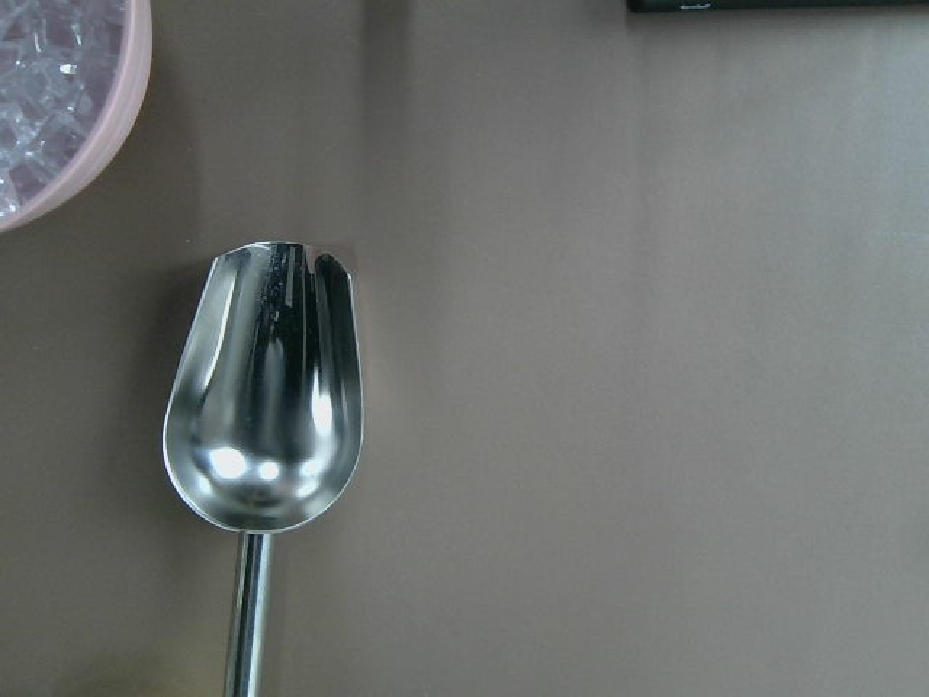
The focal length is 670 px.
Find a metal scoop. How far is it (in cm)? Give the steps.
Position in the image: (263, 421)
Edge pixels: (163, 442), (341, 492)
Size in the image = √((341 − 163)² + (492 − 442)²) = 185 px
Physical size ≈ 9.0 cm
Depth = focal length × physical size / size in the image = 670 × 9.0 / 185 = 32.6 cm
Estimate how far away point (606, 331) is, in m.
0.384
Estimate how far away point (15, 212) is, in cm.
26.6
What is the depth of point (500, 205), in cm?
36.9
